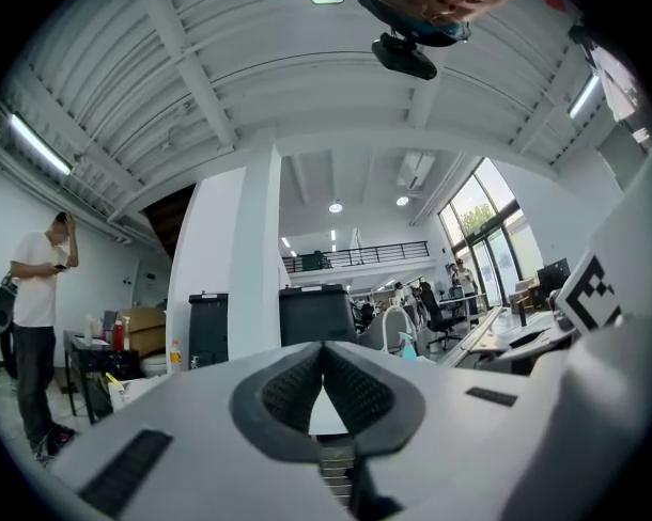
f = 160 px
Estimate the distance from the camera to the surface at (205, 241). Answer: 4.4 feet
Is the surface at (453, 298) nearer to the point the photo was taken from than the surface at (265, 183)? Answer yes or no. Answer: no
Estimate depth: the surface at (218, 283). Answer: 4.2 feet
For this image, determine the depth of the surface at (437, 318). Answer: 7.0 feet
